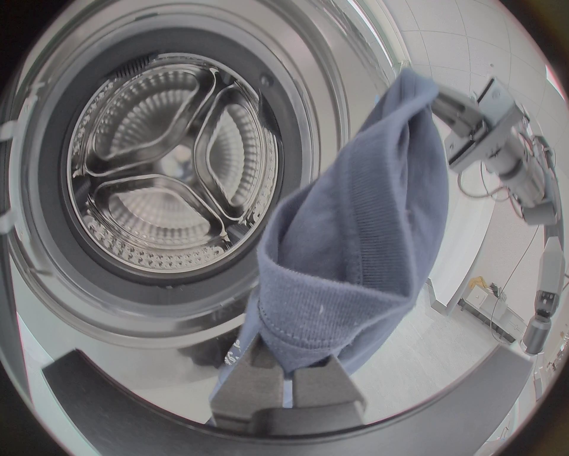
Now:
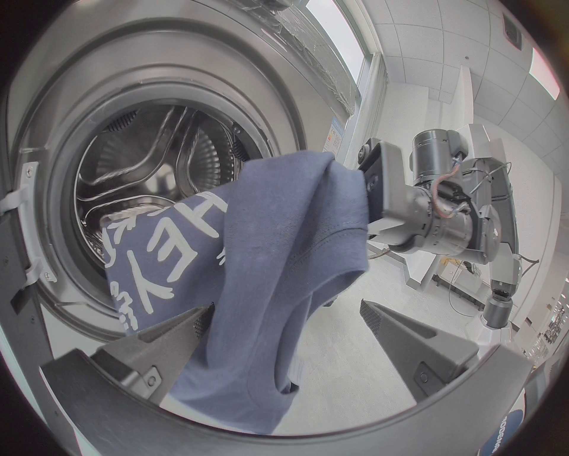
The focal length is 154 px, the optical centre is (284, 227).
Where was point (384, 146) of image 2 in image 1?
moved
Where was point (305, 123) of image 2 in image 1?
[348, 91]
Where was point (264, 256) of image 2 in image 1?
moved
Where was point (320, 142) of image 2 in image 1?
[363, 119]
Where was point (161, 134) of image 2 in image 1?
[183, 112]
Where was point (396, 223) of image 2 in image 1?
moved
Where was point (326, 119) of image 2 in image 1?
[369, 94]
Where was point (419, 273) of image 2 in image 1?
[446, 295]
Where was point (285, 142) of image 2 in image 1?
[324, 107]
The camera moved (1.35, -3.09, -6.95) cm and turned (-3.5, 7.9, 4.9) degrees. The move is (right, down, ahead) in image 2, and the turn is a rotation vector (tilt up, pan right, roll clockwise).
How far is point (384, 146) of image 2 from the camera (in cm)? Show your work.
Match in image 1: it moved, so can't triangulate
Depth ≈ 7.5 cm
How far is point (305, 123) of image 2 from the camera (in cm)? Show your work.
Match in image 1: (348, 91)
Lens distortion: too large to triangulate
Depth ≈ 22.8 cm
